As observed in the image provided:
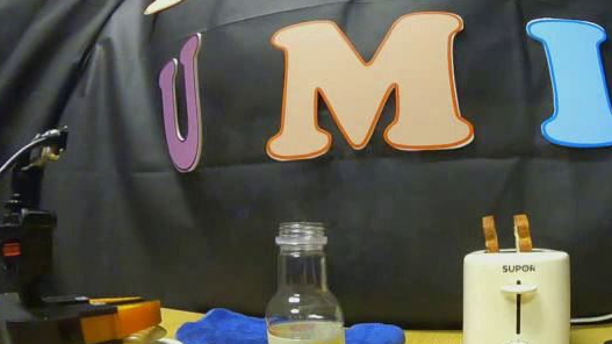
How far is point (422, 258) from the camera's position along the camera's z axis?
618 millimetres

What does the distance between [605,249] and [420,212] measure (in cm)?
34.5

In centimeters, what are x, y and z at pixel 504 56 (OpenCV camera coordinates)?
(34.9, -26.7, 60.6)

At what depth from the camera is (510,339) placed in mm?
326

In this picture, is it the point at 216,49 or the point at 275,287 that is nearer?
the point at 275,287

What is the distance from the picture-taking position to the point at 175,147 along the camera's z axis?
0.848m

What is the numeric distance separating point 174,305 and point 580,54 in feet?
3.521

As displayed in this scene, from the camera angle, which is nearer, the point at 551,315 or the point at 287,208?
the point at 551,315

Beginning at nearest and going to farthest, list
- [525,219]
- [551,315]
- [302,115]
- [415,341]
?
1. [551,315]
2. [525,219]
3. [415,341]
4. [302,115]

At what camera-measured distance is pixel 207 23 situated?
35.77 inches

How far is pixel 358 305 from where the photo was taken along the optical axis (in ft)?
2.176

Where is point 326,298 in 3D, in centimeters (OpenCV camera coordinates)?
(1.3, 11.4, 28.5)

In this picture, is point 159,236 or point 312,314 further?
point 159,236

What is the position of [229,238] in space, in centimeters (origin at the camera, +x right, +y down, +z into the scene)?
(-17.0, 15.4, 78.6)

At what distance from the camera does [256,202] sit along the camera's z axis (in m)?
0.768

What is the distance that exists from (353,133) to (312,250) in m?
0.428

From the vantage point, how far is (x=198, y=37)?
84.1cm

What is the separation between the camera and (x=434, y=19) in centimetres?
67.0

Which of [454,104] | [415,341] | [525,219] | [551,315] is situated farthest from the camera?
[454,104]

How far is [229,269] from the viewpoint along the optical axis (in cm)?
78.1

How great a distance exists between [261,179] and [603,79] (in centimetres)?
70.7

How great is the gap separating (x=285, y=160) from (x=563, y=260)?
54.4cm

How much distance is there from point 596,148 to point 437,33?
39.3 cm
